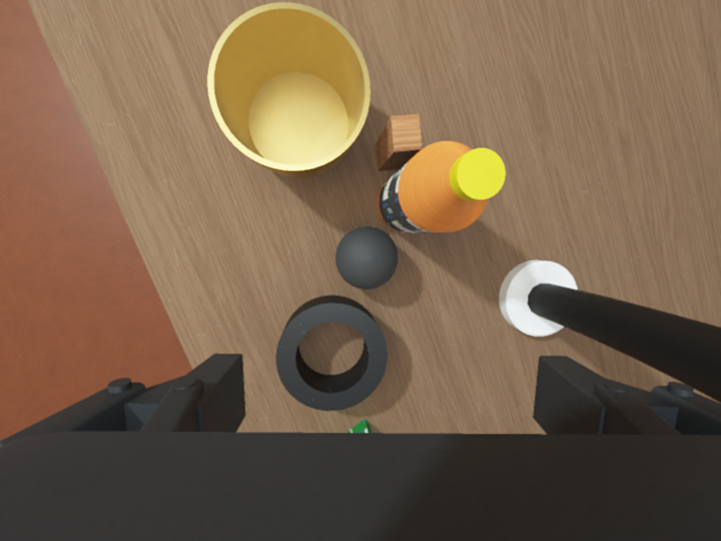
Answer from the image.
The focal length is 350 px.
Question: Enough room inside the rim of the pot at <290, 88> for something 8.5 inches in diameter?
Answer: No

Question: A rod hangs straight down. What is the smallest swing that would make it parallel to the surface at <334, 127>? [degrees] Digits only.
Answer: 90

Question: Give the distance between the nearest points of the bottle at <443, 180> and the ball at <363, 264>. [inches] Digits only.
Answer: 0.4

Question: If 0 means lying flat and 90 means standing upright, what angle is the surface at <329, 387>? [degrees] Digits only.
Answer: 90

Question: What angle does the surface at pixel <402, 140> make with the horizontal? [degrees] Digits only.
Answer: 0

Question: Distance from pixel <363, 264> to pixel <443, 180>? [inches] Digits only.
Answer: 5.1

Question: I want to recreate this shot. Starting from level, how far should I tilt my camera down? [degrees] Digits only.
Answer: 82

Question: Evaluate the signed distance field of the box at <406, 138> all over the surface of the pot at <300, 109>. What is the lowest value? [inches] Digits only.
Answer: 0.8

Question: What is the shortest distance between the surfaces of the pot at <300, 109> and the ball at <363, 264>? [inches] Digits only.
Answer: 2.6

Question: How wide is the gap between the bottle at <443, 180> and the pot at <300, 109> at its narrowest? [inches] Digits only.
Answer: 1.8

